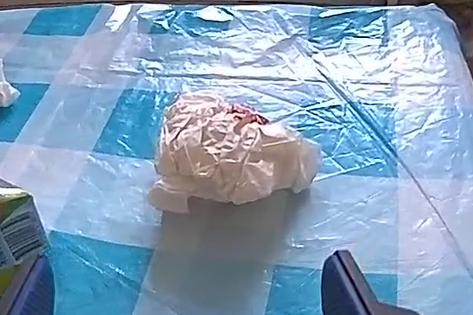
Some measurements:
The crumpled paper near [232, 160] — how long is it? approx. 77 mm
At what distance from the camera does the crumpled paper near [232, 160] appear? approx. 228 mm
